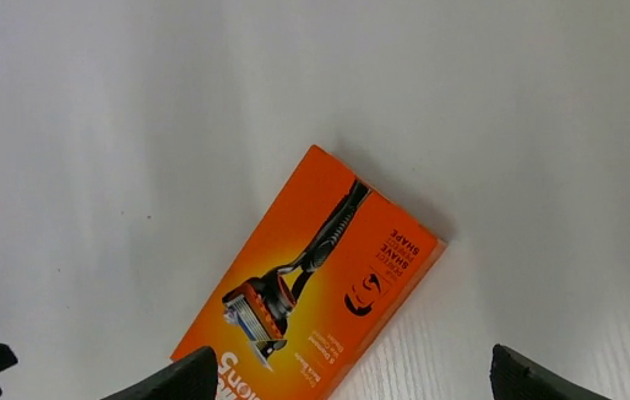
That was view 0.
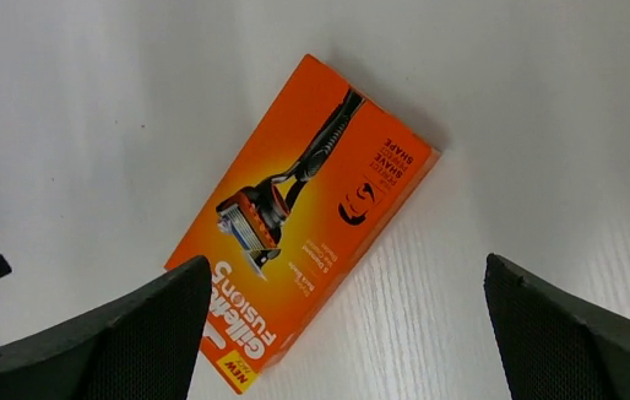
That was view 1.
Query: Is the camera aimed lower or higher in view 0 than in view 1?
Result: higher
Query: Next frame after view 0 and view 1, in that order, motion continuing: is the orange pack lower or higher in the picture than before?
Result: higher
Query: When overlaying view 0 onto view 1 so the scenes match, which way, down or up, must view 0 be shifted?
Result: up
